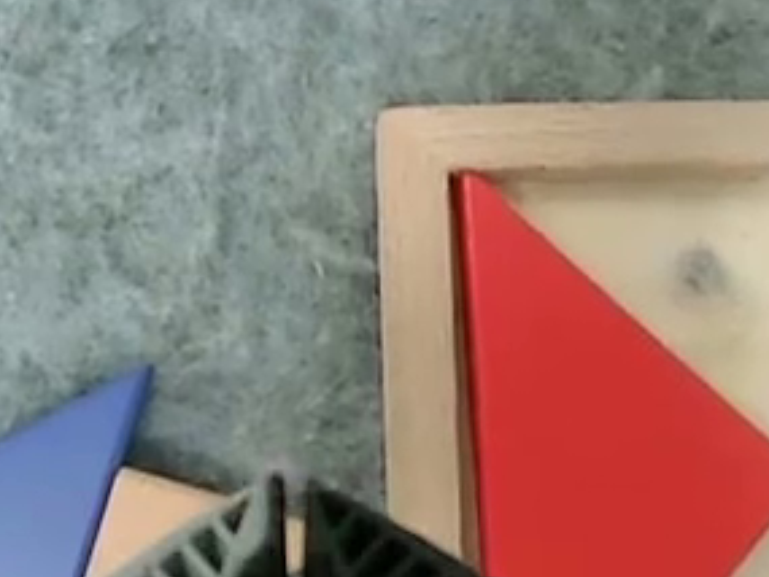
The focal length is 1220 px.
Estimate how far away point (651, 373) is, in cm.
15.9
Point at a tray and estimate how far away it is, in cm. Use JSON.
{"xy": [416, 386], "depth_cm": 16.0}
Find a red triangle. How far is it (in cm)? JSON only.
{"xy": [592, 443], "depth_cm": 15.9}
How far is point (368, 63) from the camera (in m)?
0.166
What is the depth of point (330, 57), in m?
0.166
